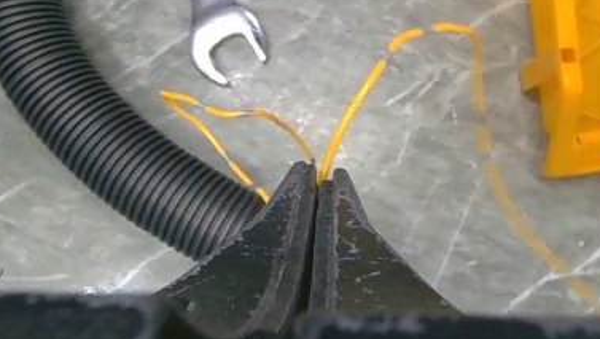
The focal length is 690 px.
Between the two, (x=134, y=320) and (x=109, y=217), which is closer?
(x=134, y=320)

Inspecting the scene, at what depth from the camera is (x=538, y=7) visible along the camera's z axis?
35.9 cm

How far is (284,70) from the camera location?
15.55 inches

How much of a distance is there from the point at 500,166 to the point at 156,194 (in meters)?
0.189

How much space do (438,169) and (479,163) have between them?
0.079ft

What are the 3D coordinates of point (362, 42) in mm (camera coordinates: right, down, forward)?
(37, -74, 393)

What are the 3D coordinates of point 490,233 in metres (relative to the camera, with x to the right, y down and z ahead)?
(0.108, 0.035, 0.385)

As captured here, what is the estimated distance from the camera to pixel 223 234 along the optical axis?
350 millimetres

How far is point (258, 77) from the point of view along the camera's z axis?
396 mm

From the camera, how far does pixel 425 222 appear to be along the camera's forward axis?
38.7 centimetres

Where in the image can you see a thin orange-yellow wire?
[381, 72]

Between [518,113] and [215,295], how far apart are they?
1.100 feet

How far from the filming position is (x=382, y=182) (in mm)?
389

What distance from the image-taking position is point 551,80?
1.074 ft

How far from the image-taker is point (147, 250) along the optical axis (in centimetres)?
39.7

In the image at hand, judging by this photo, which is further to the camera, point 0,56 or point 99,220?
point 99,220

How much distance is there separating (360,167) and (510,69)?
0.104 m

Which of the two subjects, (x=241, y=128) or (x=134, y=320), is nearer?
(x=134, y=320)
